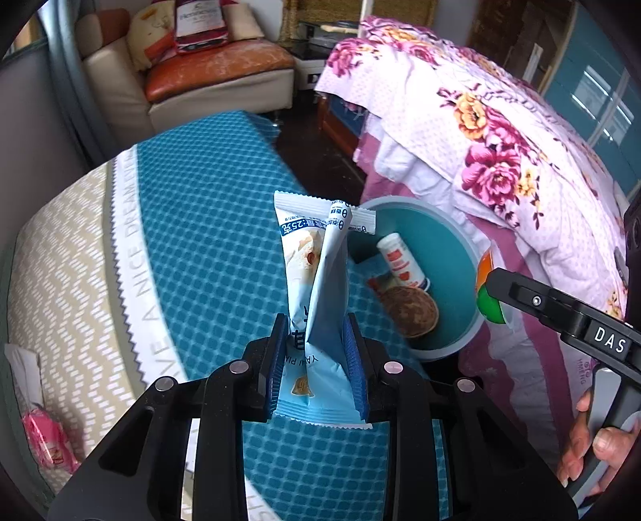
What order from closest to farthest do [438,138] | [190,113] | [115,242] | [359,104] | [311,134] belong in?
[115,242]
[438,138]
[359,104]
[190,113]
[311,134]

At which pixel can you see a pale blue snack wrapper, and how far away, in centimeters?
(316, 264), 11.8 centimeters

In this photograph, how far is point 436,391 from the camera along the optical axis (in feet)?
0.226

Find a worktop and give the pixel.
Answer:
(208, 225)

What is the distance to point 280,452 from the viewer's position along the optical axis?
148 mm

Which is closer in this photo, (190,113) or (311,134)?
(190,113)

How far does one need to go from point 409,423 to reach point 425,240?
0.387 meters

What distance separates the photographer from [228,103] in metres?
0.838

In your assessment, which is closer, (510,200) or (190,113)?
(510,200)

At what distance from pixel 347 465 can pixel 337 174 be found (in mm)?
1025

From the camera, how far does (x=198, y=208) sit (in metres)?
0.249

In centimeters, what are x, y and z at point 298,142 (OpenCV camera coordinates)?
(-7.4, -59.0, 111.8)

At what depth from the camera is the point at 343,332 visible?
0.112 metres

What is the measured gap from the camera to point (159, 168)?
0.910 feet

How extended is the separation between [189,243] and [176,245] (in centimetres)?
1.4

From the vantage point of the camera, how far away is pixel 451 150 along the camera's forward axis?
1.214 ft

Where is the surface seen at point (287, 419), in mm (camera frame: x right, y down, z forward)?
(-21, 123, 162)

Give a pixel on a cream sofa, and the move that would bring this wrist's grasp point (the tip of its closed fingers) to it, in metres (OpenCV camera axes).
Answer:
(224, 75), offset (-0.352, -0.766, 0.591)

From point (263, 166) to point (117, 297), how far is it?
0.227 metres

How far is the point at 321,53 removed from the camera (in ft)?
3.782
